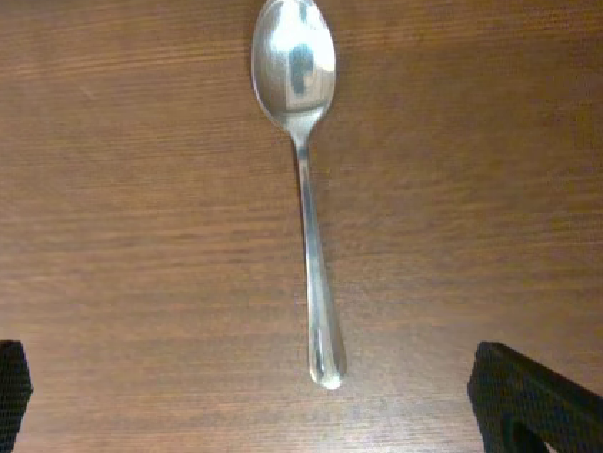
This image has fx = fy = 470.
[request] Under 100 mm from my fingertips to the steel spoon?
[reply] Nope
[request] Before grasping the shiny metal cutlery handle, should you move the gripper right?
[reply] Yep
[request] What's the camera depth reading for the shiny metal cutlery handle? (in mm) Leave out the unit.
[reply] 237
